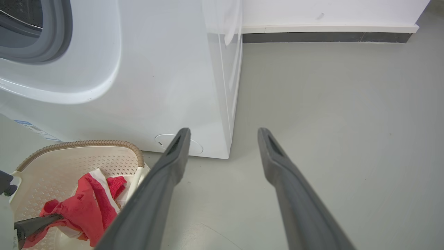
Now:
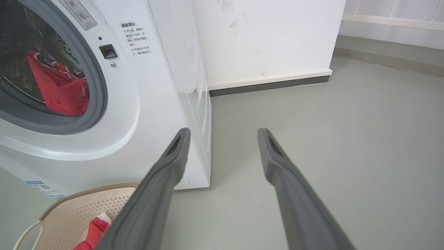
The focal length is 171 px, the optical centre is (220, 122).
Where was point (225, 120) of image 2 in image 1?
[258, 75]
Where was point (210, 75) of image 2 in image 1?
[246, 13]
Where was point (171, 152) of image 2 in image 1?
on the gripper
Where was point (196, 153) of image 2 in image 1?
[219, 116]
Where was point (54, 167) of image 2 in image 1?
[34, 107]
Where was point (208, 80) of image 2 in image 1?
[244, 19]
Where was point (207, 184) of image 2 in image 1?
[226, 156]
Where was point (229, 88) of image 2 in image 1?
[269, 33]
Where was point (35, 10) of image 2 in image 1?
out of view
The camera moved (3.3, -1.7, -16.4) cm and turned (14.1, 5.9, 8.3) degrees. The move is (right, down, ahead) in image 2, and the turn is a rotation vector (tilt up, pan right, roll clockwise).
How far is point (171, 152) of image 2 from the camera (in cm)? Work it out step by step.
Match in image 1: it moves with the camera, so can't triangulate
Depth ~ 9.2 cm
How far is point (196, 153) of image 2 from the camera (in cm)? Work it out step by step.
Match in image 1: (219, 116)
Lens distortion: small
With the camera's turn undone = (219, 116) rotated by (-14.1, -5.9, -8.3) degrees = (203, 160)
Parallax in x = 203 - 196 = 7 px, too small to triangulate
Depth ~ 44.6 cm
